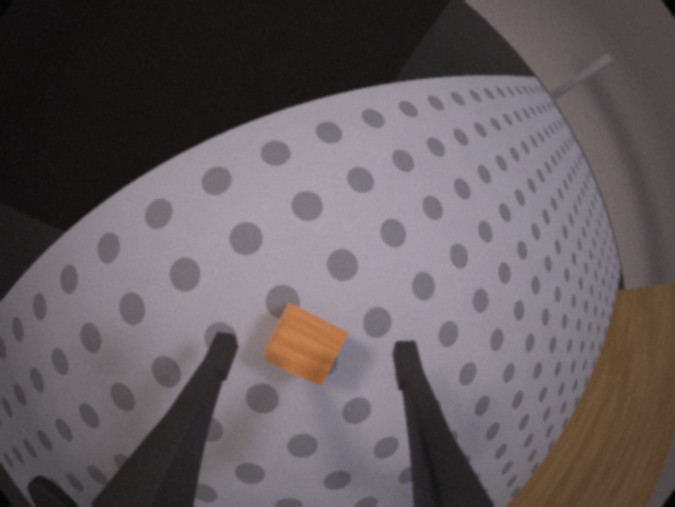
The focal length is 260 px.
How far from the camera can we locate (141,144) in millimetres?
456

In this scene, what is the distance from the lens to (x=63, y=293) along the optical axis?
11.4 cm

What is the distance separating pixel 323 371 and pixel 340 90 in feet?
2.907

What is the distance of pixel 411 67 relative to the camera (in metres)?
1.387

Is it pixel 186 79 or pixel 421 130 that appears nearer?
pixel 421 130

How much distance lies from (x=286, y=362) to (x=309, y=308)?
1.89 inches

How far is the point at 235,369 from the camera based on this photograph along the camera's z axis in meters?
0.148

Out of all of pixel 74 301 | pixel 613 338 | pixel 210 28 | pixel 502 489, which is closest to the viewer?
pixel 74 301

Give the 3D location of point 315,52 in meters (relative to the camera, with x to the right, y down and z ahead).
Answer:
(-0.056, -0.520, 0.517)

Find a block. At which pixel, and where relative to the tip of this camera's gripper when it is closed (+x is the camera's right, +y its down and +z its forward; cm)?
[305, 345], offset (-0.7, 1.0, 2.8)

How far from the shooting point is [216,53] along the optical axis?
367 mm

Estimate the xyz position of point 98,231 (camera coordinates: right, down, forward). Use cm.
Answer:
(-18.0, -1.6, 13.2)

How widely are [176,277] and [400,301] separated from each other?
16.2cm

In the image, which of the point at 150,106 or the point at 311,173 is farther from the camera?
the point at 150,106

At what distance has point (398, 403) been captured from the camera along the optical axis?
174 mm

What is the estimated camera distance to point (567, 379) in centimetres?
25.0

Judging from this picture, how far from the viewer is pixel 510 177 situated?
10.22 inches

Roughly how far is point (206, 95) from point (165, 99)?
4.07 inches
